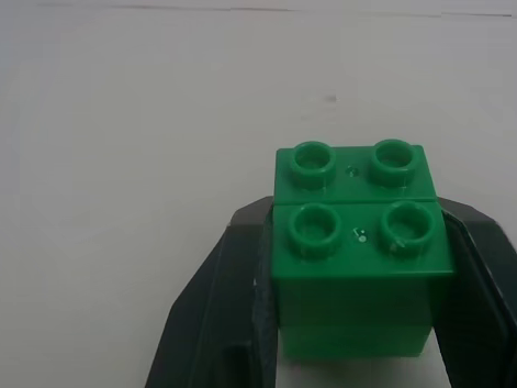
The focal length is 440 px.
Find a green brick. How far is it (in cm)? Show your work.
Position in the image: (358, 248)
Edge pixels: (275, 282), (450, 276)
Size in pixels = √((450 − 275)² + (282 − 276)²) = 175 px
Real size ≈ 2.9 cm
Distance = focal length × real size ÷ size in pixels = 440 × 2.9 ÷ 175 = 7.3 cm
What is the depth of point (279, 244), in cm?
7.7
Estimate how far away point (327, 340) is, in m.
0.089
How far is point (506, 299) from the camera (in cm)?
6.0
